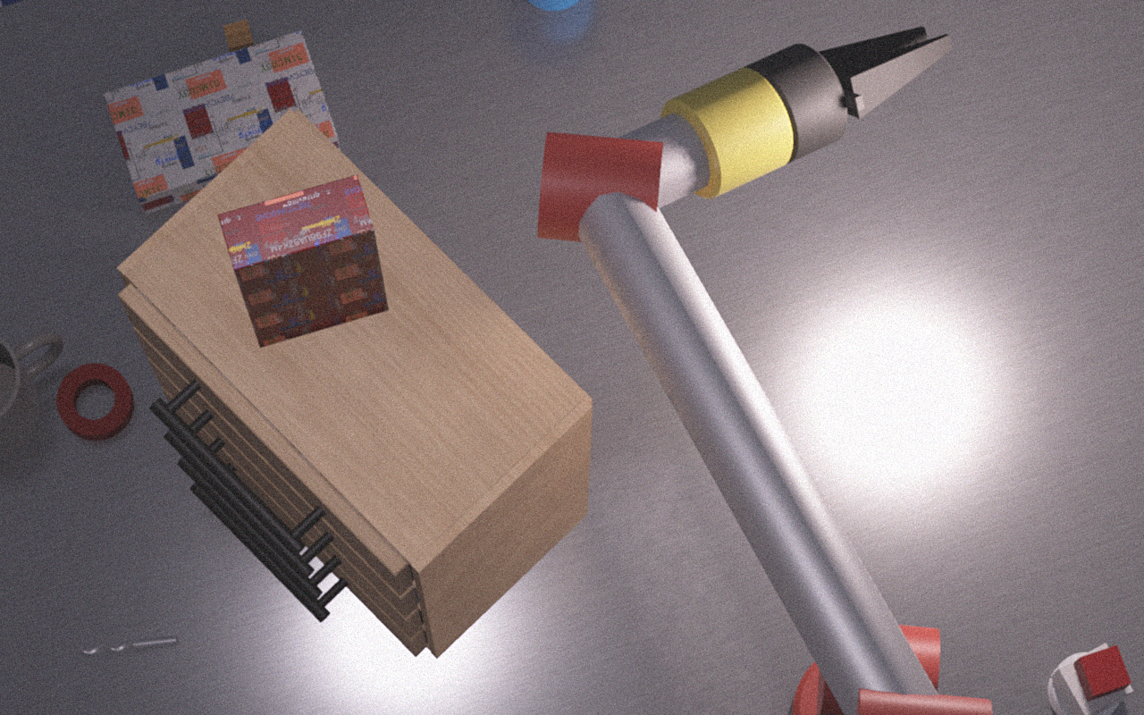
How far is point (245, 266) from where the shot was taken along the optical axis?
2.049 meters

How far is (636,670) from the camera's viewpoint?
2.536 metres

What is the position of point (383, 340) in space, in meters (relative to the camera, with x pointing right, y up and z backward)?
(-0.126, 0.011, -2.234)

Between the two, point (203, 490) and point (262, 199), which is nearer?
point (262, 199)

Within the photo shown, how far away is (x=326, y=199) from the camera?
6.757 feet

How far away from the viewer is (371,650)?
2539mm

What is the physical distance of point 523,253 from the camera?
2617 mm

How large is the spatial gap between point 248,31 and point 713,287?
1.374 feet

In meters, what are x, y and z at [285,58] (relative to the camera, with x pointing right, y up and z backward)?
(-0.224, 0.234, -2.614)

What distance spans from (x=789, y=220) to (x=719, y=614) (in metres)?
0.319

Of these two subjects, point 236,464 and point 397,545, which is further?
point 236,464

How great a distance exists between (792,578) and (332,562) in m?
0.487

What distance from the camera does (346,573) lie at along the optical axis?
245.6 centimetres

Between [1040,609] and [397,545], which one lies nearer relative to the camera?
[397,545]

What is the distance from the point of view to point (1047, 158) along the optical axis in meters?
2.639

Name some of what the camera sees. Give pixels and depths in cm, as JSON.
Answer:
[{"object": "cube", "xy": [238, 35], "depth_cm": 264.0}]

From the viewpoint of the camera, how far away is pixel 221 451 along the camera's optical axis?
2513mm

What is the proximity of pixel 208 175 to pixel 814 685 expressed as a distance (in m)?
0.609
